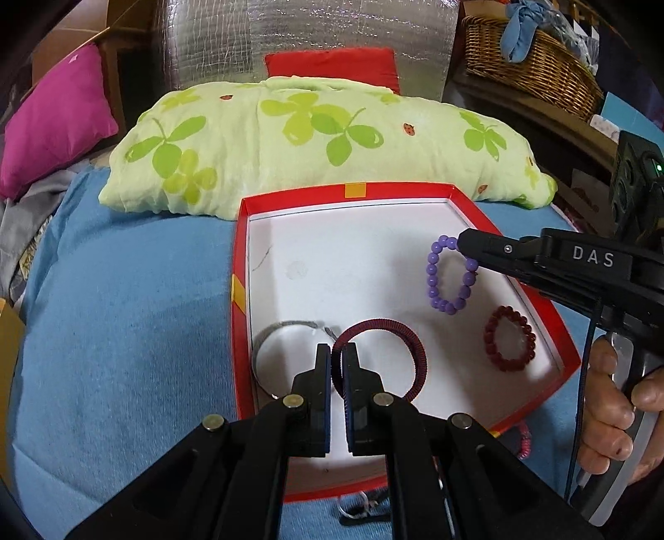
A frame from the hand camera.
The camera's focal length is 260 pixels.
Estimate the camera's range to the green clover-print pillow at (315, 137).

The camera is 0.261m from the green clover-print pillow at (315, 137).

From the camera's point of view, is pixel (161, 265) or pixel (143, 310) farther away?

Pixel (161, 265) sits farther back.

From this vantage point, how far off is the white floor at (297, 287)?

I'd estimate 0.207m.

How far into the scene is the blanket at (124, 312), counting from the camera?

Maybe 0.183m.

From the camera's point of view, is pixel (153, 239) more than 0.56m away? (Y/N)

N

Find the depth of pixel (318, 191).

Roughly 0.266m from the viewpoint.

